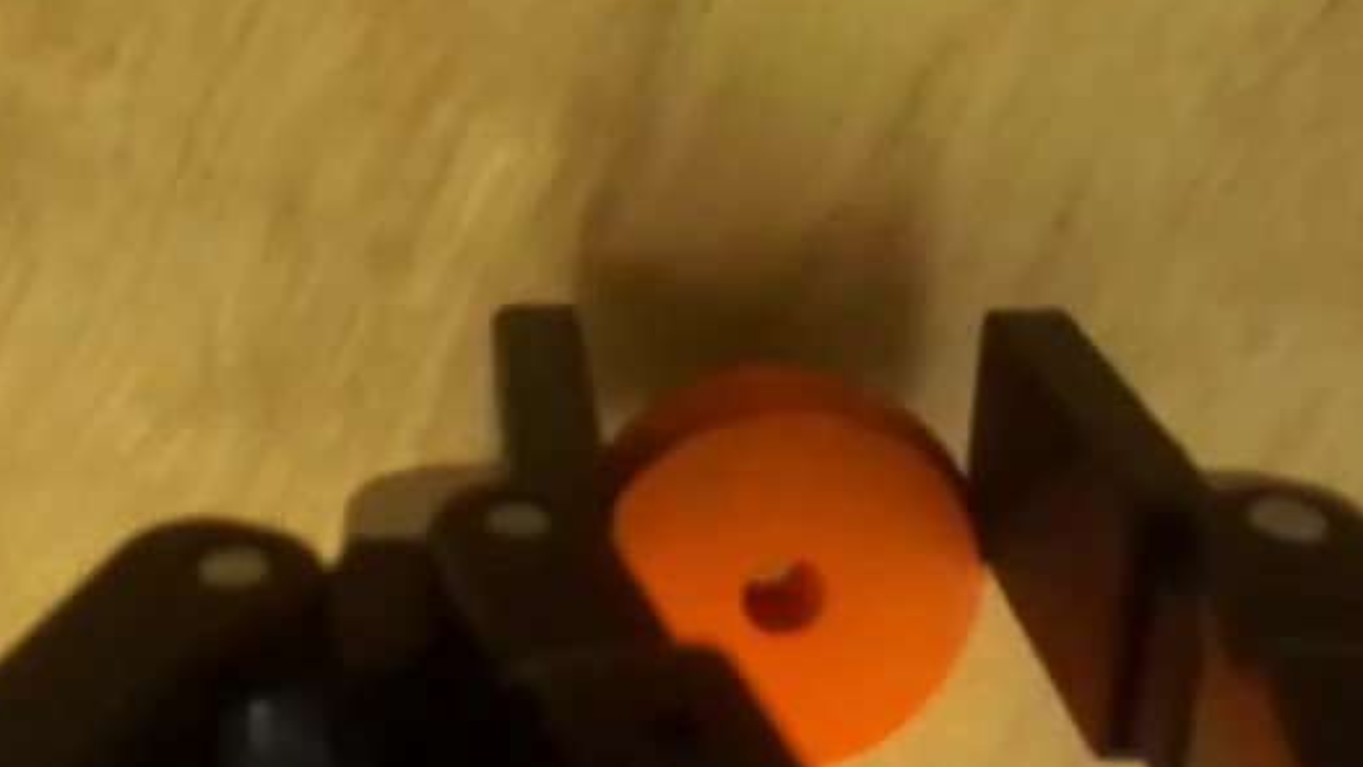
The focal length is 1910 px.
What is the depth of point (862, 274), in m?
0.18
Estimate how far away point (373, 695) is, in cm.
11.7
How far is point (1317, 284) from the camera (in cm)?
17.7
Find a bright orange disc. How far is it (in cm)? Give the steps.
Location: (792, 529)
Edge pixels: (667, 403), (946, 676)
Apparent span = sqrt((946 - 667)^2 + (676 - 403)^2) = 390 px
Physical span ≈ 3.4 cm
Depth = focal length * physical span / apparent span = 1910 * 3.4 / 390 = 16.7 cm
